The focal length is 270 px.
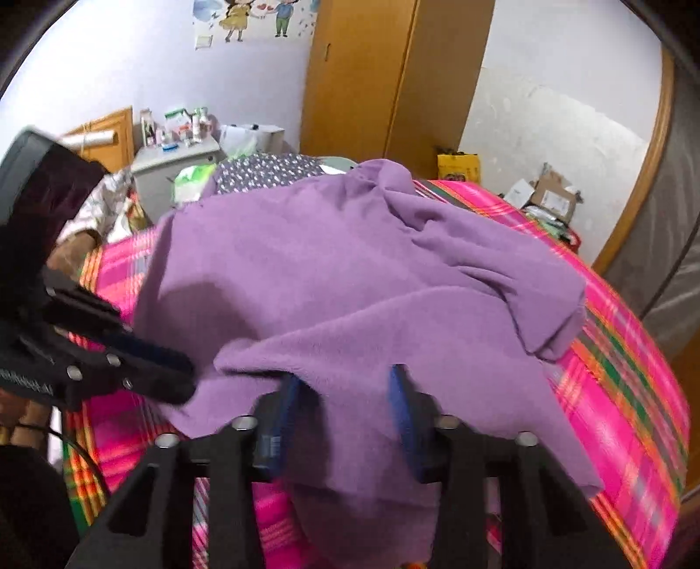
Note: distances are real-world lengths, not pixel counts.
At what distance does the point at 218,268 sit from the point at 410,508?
0.208 meters

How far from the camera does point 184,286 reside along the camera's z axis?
18.2 centimetres

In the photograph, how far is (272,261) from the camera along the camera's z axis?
0.206m

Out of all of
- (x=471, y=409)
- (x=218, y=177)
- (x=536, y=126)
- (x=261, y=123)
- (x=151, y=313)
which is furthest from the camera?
(x=261, y=123)

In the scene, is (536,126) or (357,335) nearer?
(357,335)

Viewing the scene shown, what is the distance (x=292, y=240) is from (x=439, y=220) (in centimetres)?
14.5

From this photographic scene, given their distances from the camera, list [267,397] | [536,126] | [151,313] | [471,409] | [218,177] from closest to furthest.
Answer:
[267,397]
[471,409]
[151,313]
[218,177]
[536,126]

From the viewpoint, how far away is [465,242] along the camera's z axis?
0.725 feet

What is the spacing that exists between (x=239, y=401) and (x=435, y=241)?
212 millimetres

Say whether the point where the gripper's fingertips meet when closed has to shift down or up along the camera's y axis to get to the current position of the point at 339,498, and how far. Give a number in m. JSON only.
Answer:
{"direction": "down", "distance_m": 0.054}

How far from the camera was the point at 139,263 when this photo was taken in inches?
8.19

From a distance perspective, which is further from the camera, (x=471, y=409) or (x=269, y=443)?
(x=471, y=409)

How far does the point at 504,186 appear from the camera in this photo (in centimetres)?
113.6

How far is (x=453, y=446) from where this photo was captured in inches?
2.59

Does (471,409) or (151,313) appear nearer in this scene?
(471,409)

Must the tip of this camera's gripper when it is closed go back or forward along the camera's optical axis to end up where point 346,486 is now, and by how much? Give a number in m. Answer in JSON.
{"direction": "back", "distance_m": 0.026}

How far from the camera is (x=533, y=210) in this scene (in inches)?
36.13

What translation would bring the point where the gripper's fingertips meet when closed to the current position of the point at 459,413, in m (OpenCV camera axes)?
(0.059, 0.025, 0.000)

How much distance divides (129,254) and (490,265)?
1.146 feet

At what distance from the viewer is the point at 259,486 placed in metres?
0.111

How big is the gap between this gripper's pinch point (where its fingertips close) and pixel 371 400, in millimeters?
16

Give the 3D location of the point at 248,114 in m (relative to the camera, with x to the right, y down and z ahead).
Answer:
(-0.608, -1.123, 1.256)

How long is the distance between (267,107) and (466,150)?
120.7cm

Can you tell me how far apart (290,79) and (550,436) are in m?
1.880

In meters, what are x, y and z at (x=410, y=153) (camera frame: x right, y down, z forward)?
(0.287, -0.697, 1.120)

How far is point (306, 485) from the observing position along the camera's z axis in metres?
0.103

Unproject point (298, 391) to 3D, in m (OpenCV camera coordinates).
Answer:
(-0.023, 0.041, 0.117)
